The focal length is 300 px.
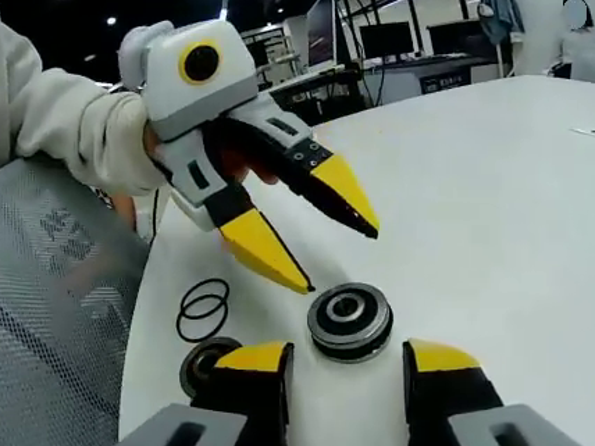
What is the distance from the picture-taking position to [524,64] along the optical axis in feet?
5.153

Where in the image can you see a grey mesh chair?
(3, 282)

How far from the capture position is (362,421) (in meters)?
0.104

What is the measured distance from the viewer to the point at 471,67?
69.59 inches

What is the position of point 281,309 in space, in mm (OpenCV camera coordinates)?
(-11, 55, 182)

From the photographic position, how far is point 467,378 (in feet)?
0.222

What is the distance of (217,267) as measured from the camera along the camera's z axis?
24.8 cm

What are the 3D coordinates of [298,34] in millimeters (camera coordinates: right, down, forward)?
(-86, -3285, 4395)

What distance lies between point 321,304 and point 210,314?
92 millimetres

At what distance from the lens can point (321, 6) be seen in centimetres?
69.9

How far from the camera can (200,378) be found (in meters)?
0.125

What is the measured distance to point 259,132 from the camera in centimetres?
17.2

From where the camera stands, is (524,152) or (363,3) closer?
(524,152)

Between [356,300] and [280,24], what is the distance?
5.555 m

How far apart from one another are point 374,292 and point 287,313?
0.060 metres

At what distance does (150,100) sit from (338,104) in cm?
257.3

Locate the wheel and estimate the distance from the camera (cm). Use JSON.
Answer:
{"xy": [351, 320], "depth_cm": 13.2}

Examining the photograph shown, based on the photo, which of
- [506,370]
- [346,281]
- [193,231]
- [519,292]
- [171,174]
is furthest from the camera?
[193,231]

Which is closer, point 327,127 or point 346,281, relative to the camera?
point 346,281
